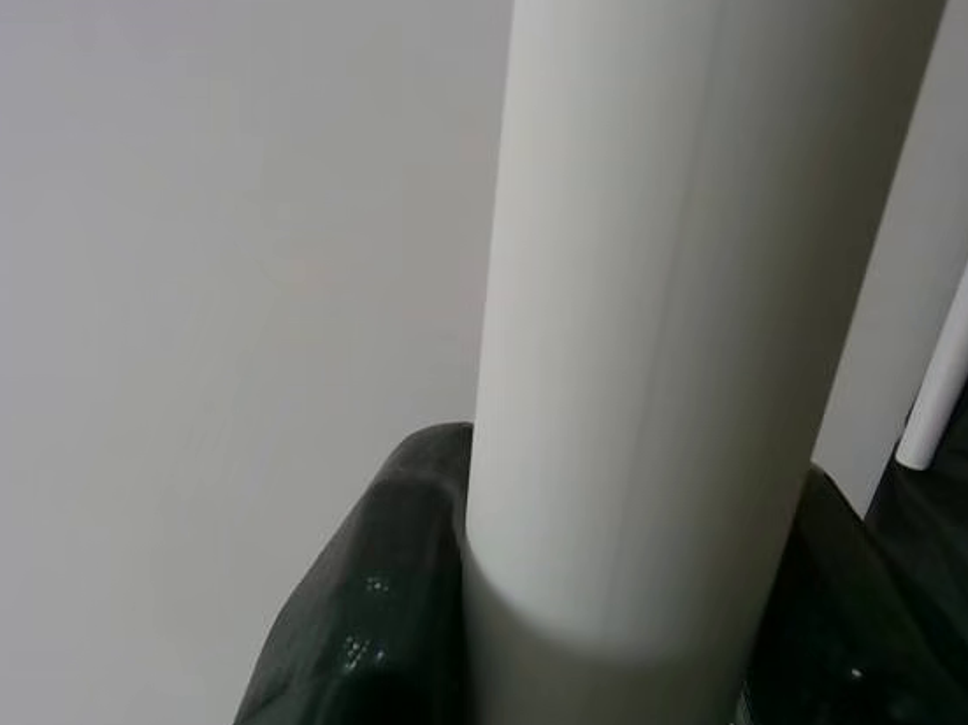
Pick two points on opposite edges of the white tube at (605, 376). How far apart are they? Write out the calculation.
Physical size ≈ 2.9 cm
Opposite edges: (482, 364), (825, 398)
Apparent size = sqrt((825 - 482)^2 + (398 - 364)^2) = 345 px
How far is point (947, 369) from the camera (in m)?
0.50
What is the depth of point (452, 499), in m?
0.07
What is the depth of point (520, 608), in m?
0.06
